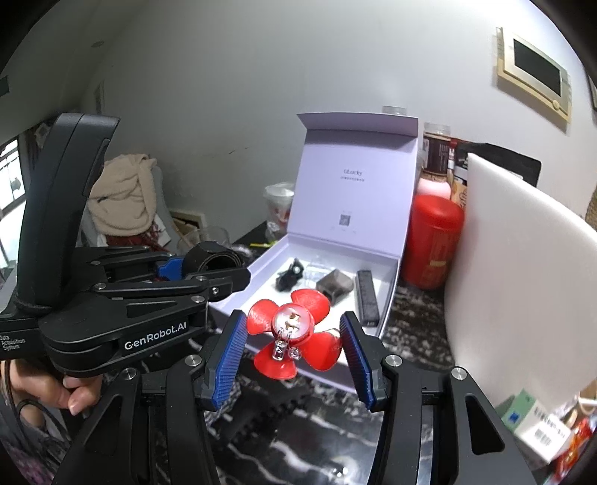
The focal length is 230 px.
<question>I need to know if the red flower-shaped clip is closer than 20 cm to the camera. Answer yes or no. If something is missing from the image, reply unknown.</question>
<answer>yes</answer>
